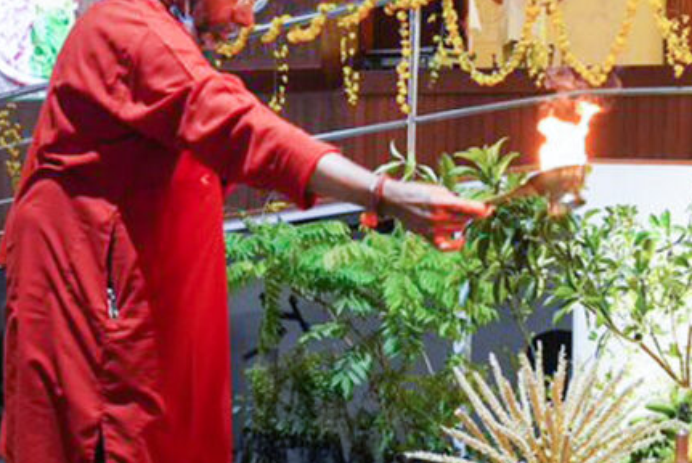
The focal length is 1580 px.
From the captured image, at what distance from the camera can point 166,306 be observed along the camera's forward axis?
11.0ft

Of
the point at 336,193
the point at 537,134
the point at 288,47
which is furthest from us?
the point at 288,47

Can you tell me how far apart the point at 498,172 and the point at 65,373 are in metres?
2.52

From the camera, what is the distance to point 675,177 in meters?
6.13

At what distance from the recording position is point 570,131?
216 inches

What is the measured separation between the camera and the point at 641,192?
623cm

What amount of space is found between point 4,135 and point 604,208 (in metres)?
5.38

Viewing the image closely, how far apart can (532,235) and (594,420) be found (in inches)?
55.0

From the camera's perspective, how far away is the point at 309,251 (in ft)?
20.9

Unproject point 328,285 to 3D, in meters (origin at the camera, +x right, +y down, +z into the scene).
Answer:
(-0.07, 0.22, 6.33)

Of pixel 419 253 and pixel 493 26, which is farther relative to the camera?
pixel 493 26

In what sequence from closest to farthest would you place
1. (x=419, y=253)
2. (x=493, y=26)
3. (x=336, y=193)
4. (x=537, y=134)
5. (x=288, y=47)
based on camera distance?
(x=336, y=193)
(x=419, y=253)
(x=537, y=134)
(x=288, y=47)
(x=493, y=26)

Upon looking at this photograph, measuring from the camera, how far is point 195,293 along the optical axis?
3.42m

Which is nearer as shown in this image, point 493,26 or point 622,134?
point 622,134

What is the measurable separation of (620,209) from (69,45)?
307 centimetres

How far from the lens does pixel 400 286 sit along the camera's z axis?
6.05 m

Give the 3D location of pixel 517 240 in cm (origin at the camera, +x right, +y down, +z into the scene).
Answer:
(61, 3, 560)

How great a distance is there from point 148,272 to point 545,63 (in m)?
3.87

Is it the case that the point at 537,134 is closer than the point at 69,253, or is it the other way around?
the point at 69,253

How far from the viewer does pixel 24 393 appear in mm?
3317

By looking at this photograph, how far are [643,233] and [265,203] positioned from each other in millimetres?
2784

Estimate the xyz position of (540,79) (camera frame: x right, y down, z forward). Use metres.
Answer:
(0.87, -0.68, 7.08)

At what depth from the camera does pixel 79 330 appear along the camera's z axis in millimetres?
3289
